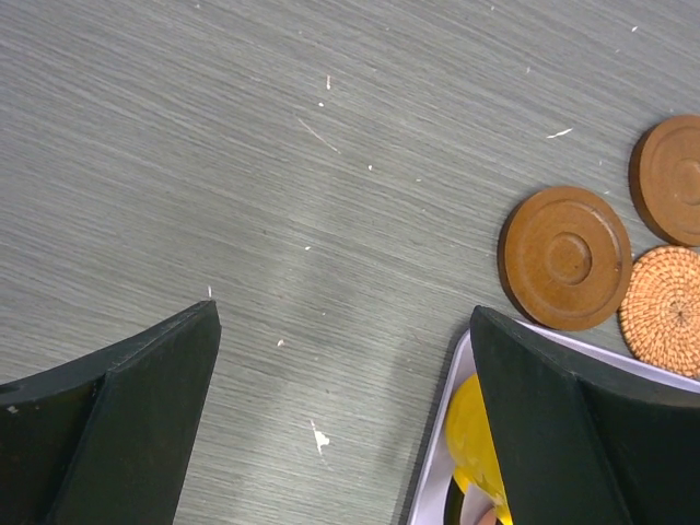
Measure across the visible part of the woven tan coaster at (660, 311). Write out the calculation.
Actual size ≈ 9.4 cm
Edges: (660, 247), (660, 366)
Apparent size = 366 − 247 = 119 px
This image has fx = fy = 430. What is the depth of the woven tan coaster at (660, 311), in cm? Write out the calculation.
Distance from the camera = focal length × actual size ÷ apparent size = 430 × 9.4 ÷ 119 = 34.0 cm
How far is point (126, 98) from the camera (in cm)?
27.3
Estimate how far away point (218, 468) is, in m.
0.27
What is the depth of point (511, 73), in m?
0.33
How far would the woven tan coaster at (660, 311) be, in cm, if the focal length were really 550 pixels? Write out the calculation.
Distance from the camera = focal length × actual size ÷ apparent size = 550 × 9.4 ÷ 119 = 43.4 cm
